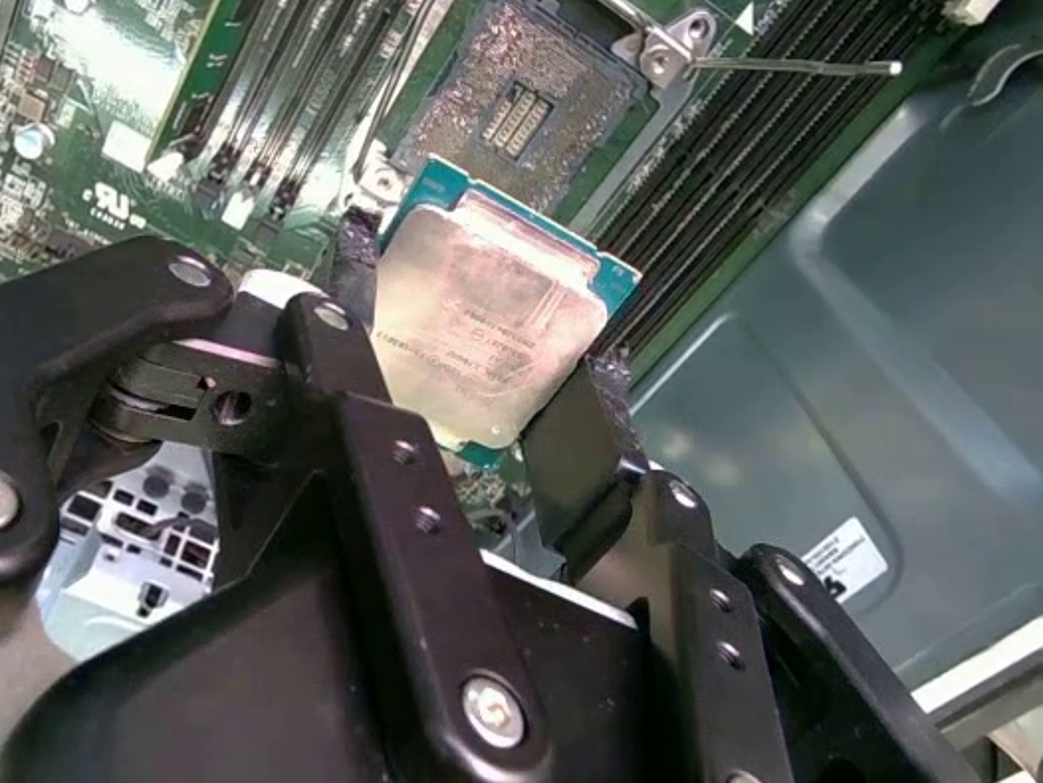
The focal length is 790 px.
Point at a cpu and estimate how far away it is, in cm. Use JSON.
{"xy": [498, 322], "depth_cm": 14.3}
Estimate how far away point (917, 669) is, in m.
0.143
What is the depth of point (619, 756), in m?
0.074
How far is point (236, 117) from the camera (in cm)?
22.7
